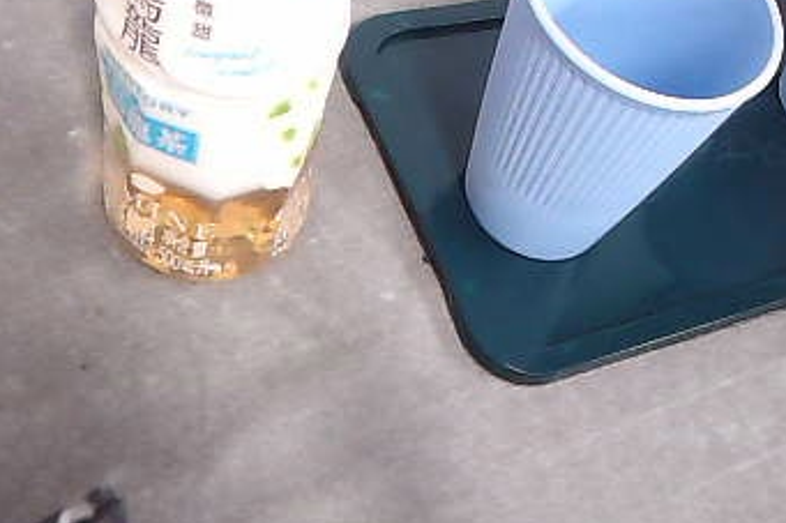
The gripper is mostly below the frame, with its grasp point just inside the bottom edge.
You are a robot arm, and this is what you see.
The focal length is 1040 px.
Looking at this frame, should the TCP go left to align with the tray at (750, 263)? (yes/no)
No
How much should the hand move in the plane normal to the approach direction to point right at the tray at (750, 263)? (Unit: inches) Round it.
4 inches to the right, 3 inches down
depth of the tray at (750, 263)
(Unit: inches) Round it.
16 inches
